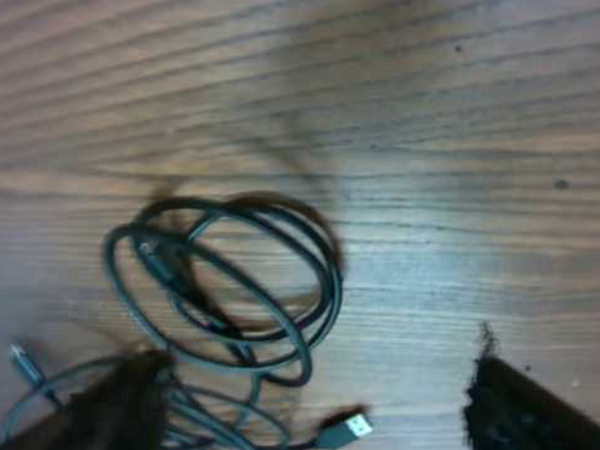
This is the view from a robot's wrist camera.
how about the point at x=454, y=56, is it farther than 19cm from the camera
Nope.
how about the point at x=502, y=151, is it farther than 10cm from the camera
Yep.
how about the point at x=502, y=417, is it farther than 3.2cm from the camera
Yep.
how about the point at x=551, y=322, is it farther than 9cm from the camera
Yep.
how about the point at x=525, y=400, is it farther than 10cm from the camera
Nope.
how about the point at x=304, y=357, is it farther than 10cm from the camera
Yep.
